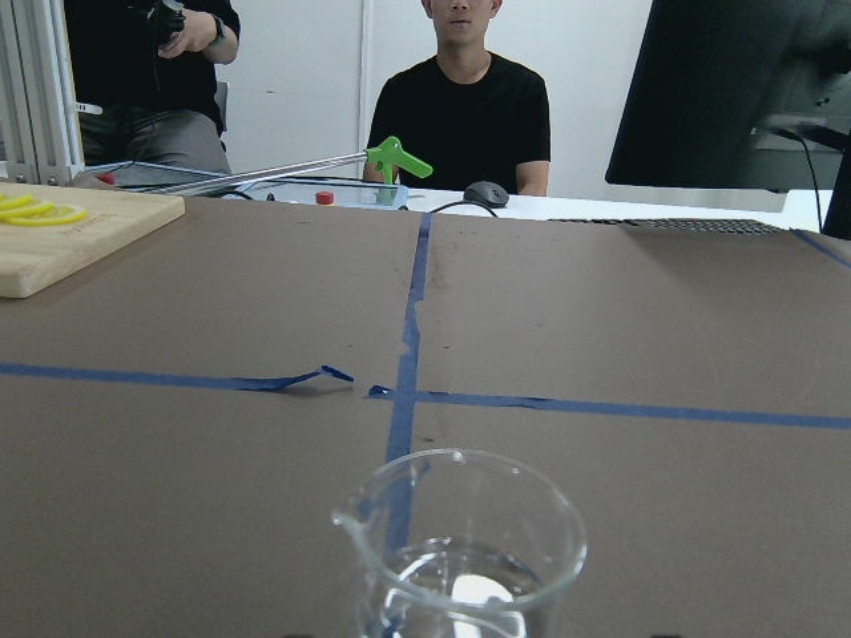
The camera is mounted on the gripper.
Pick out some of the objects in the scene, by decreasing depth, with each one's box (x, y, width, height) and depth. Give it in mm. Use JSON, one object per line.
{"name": "black computer mouse", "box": [463, 181, 46, 26], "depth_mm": 1223}
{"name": "black monitor", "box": [606, 0, 245, 238], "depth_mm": 702}
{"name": "yellow lemon slice", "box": [4, 205, 82, 21], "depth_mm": 487}
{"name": "yellow lemon slice", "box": [0, 198, 53, 23], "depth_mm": 483}
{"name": "yellow lemon slice", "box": [0, 194, 33, 17], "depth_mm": 479}
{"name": "wooden cutting board", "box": [0, 181, 185, 117], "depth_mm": 395}
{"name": "clear glass beaker", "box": [332, 449, 254, 189], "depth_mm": 211}

